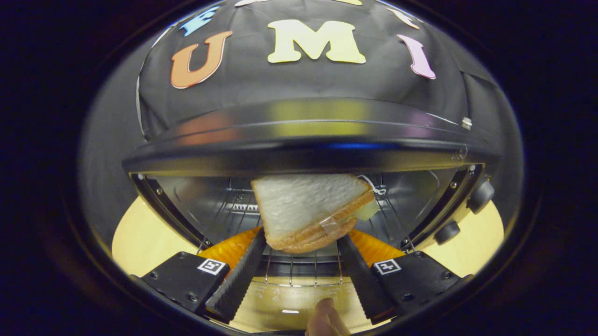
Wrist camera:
Operator: So how far away from us is the small square black-and-white coded marker at pixel (212,266) in this picture?
Robot: 5.8 centimetres
Operator: So how far away from us is pixel (303,244) in this picture?
Robot: 10.0 centimetres
Operator: So how far away from us is pixel (315,94) in this picture?
Robot: 42.8 centimetres
Operator: So how far away from us is pixel (247,247) in this picture?
Robot: 10.1 centimetres
Operator: So how far away from us is pixel (259,87) in this picture?
Robot: 41.0 centimetres
Operator: So how far away from us is pixel (348,90) in this picture?
Robot: 42.1 centimetres
Operator: please estimate depth for pixel (191,104)
Robot: 40.2 centimetres
